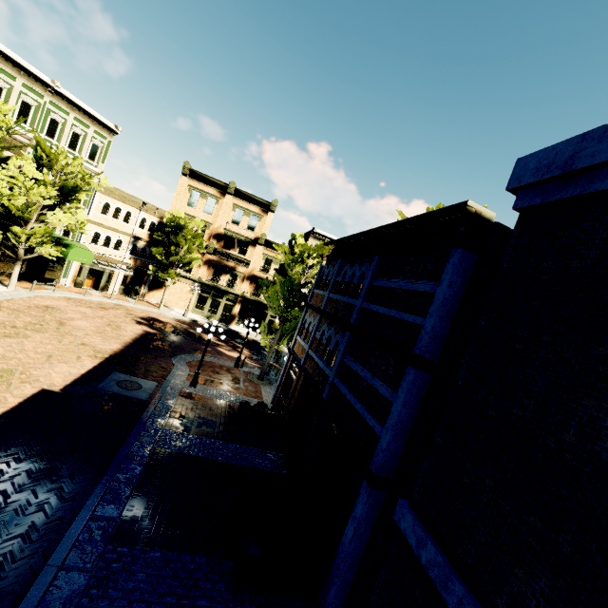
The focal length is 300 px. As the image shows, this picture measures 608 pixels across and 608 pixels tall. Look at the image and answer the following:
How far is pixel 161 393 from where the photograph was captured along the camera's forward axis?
1401 centimetres

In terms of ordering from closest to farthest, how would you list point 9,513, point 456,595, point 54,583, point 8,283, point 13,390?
point 456,595
point 54,583
point 9,513
point 13,390
point 8,283

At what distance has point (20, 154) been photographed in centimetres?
2112

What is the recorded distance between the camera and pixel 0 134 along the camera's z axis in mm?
12773

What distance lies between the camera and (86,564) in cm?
612

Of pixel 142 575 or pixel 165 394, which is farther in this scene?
pixel 165 394

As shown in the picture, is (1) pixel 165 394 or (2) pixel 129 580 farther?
(1) pixel 165 394

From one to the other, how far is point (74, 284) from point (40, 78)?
1546 cm

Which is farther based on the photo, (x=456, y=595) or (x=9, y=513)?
(x=9, y=513)

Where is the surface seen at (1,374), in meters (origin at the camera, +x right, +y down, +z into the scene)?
(-11.36, 2.66, 11.41)

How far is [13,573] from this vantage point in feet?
18.7

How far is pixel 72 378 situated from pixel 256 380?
10.3 metres

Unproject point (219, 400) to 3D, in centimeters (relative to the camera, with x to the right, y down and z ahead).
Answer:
(-431, 495, 1559)

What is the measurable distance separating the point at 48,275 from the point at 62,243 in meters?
4.74

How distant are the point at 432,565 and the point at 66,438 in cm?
1049

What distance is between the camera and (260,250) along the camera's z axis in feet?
116

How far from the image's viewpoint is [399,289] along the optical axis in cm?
870

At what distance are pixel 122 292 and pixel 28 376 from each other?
69.4 feet

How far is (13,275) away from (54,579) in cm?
2219

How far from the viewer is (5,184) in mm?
14984

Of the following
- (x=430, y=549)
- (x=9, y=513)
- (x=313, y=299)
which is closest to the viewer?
(x=430, y=549)

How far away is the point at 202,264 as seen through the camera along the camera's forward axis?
34.2m

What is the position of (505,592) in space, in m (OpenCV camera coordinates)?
(2.58, 3.68, 3.88)
